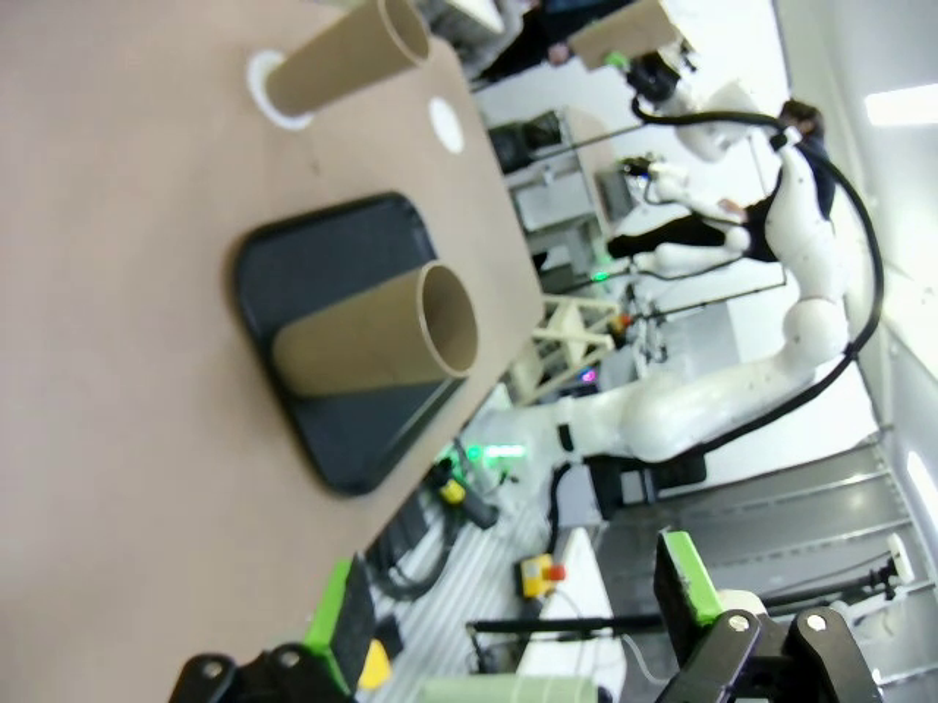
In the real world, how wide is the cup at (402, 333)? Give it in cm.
7.3 cm.

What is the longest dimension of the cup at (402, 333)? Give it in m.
0.169 m.

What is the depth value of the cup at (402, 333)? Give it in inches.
14.0 in.

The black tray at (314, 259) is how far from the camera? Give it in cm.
49.4 cm.

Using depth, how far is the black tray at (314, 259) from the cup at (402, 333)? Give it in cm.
19.1 cm.

